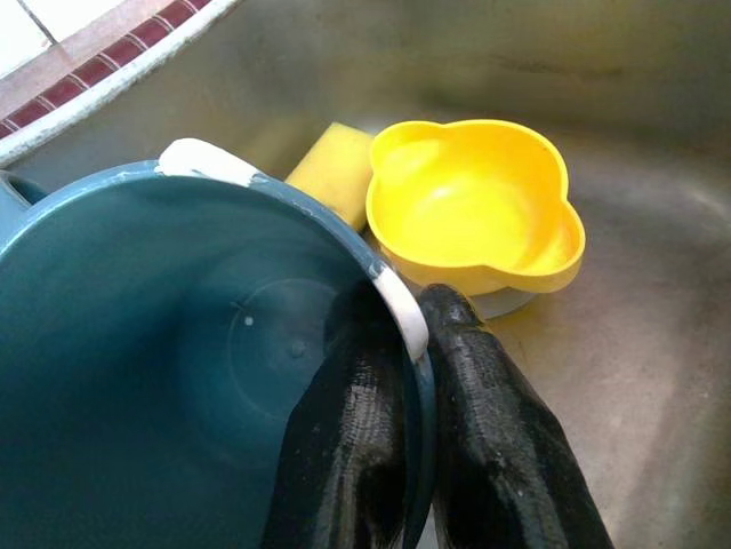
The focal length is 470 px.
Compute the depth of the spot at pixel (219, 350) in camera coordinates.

0.144 metres, roughly.

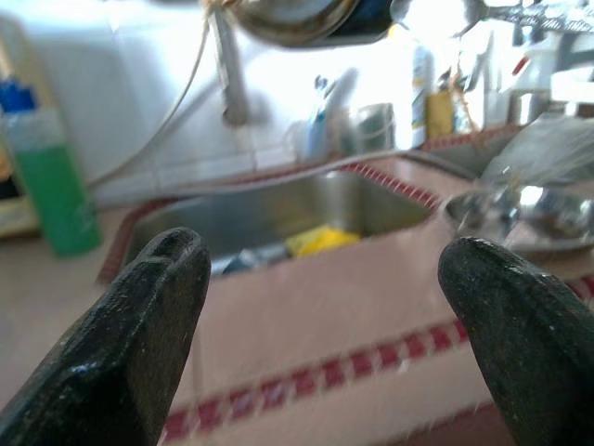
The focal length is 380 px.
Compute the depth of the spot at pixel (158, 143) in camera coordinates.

0.683 metres, roughly.

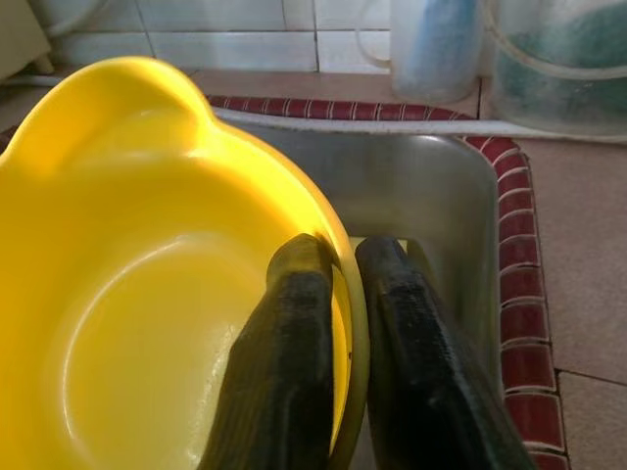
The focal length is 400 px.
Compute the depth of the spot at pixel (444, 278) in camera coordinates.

0.321 metres, roughly.

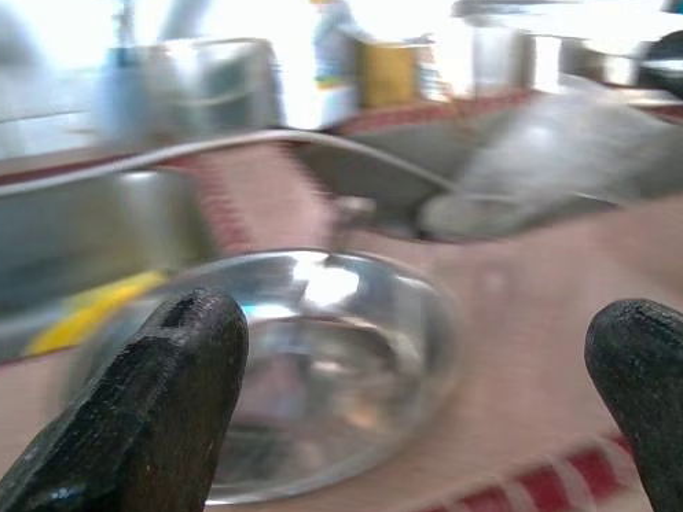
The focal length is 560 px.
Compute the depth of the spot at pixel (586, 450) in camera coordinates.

0.178 metres, roughly.

